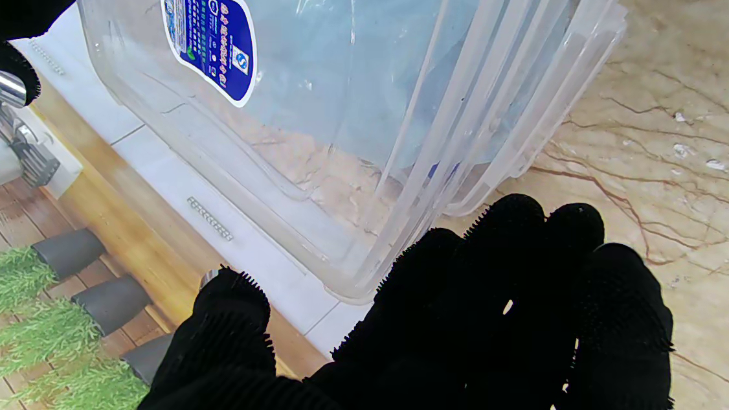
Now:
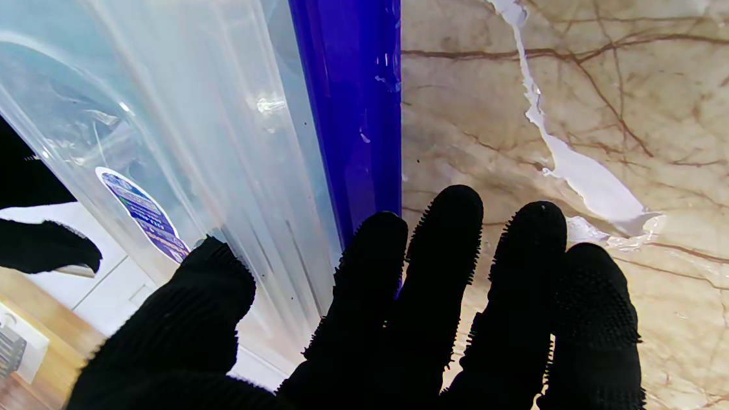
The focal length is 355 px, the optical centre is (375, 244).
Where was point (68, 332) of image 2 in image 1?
[103, 164]
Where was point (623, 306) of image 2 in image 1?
on the gripper
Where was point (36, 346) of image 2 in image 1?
[69, 169]
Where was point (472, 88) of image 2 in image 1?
out of view
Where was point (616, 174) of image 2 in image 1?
out of view
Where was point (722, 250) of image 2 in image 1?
out of view
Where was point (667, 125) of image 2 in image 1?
out of view
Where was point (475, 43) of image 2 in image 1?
out of view
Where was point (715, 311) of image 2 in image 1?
out of view
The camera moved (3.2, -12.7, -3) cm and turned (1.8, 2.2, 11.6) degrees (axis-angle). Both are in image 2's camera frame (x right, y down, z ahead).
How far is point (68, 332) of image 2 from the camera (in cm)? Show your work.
Match in image 1: (103, 164)
Lens distortion: small
Without the rotation = (103, 164) rotated by (-1.8, -2.2, -11.6) degrees = (72, 232)
Disparity in y = 232 − 332 = -100 px
Pixels from centre = 232 − 244 = -12 px
Depth = (focal length × move down − pixels from centre × move ahead) / disparity = (355 × (-12.7) − (-12) × (-3)) / (-100) = (-4508.5 − 36) / (-100) = -4544.5 / (-100) = 45.4 cm
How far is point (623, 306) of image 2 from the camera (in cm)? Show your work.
Match in image 1: it moves with the camera, so can't triangulate
Depth ≈ 9.0 cm
